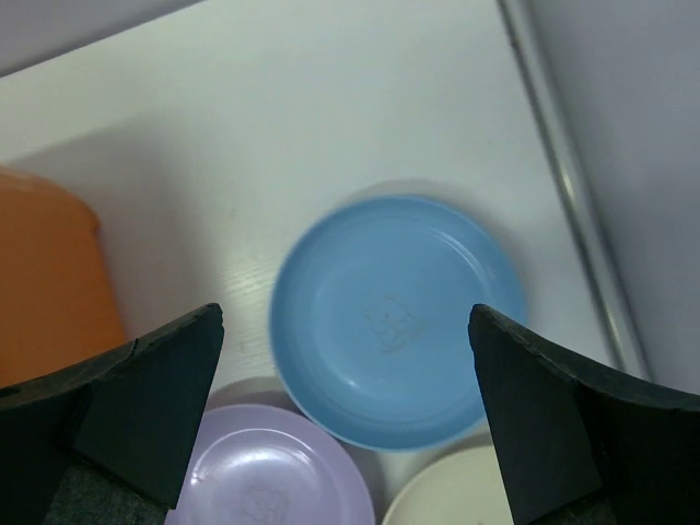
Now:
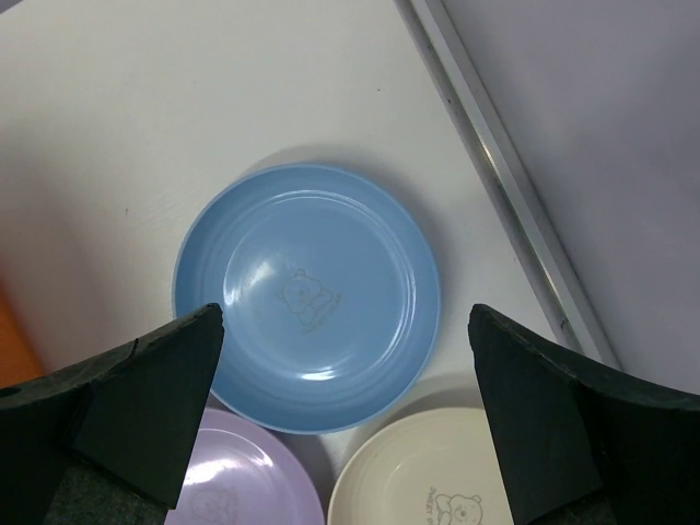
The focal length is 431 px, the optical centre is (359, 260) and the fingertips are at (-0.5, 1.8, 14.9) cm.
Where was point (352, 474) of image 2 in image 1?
[410, 496]
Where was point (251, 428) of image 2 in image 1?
[318, 434]
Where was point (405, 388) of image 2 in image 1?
[474, 422]
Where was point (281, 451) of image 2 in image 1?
[344, 461]
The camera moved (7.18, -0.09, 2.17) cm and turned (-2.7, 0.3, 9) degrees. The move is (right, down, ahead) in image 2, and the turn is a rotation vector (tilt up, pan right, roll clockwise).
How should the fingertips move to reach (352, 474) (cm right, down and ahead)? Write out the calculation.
Same point in image 1: (410, 496)
Lens distortion: small
Without the rotation = (410, 496) rotated by (2.7, -0.3, -9) degrees = (440, 460)
Shift in x = 440 - 352 = 88 px
Pixels from centre = 440 - 359 = 81 px
Depth = (focal length * move right - pixels from centre * move ahead) / shift = (431 * 7.18 - 81 * 2.17) / 88 = (3094.58 - 175.77) / 88 = 2918.81 / 88 = 33.2 cm
Right of the camera: about -0.5 cm
Down from the camera: about 16.7 cm
From the fingertips = (right, down, depth) - fingertips = (-0.5, 16.7, 33.2) - (-0.5, 1.8, 14.9) = (0.0, 14.9, 18.3) cm
Between the fingers? no
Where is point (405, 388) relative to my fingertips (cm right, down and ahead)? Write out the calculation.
Same point in image 1: (474, 422)
Lens distortion: small
Without the rotation = (474, 422) rotated by (2.7, -0.3, -9) degrees = (492, 380)
Shift in x = 492 - 405 = 87 px
Pixels from centre = 492 - 359 = 133 px
Depth = (focal length * move right - pixels from centre * move ahead) / shift = (431 * 7.18 - 133 * 2.17) / 87 = (3094.58 - 288.61) / 87 = 2805.97 / 87 = 32.3 cm
Right of the camera = (x - centre x) * depth / focal length = (405 - 359) * 32.3 / 431 = 3.4 cm
Down from the camera = (y - centre y) * depth / focal length = (388 - 260) * 32.3 / 431 = 9.6 cm
From the fingertips = (right, down, depth) - fingertips = (3.4, 9.6, 32.3) - (-0.5, 1.8, 14.9) = (3.9, 7.8, 17.4) cm
Between the fingers? no
